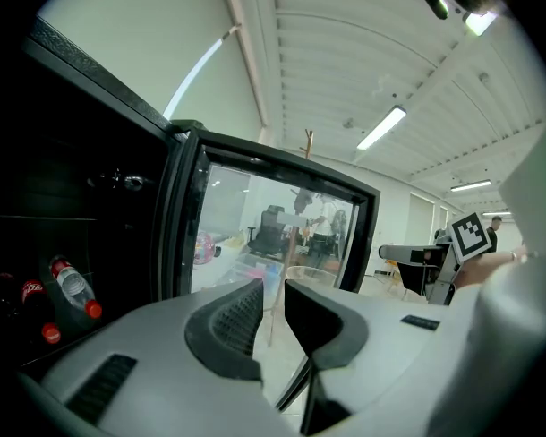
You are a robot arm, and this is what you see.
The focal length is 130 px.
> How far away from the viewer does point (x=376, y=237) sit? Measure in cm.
It's 297.2 cm away.
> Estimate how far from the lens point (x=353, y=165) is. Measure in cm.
Approximately 316.2 cm.
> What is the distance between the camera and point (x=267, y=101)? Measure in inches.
Close to 65.7 in.
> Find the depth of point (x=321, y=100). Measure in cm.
Close to 168.8 cm.
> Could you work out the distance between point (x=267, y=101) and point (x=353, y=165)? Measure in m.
About 2.718 m.
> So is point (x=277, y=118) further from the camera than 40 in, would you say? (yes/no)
yes
